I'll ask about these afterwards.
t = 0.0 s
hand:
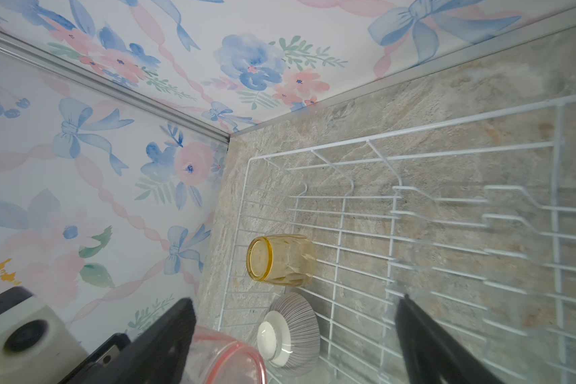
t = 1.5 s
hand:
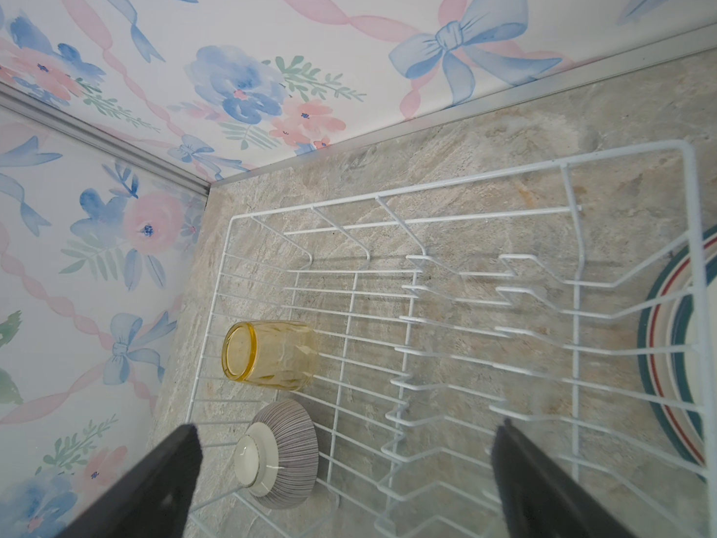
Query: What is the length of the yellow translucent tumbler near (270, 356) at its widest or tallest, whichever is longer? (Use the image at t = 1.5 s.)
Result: 0.11 m
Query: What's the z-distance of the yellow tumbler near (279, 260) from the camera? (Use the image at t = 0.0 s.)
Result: 0.34 m
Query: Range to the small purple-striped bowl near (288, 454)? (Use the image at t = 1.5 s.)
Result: 0.36 m
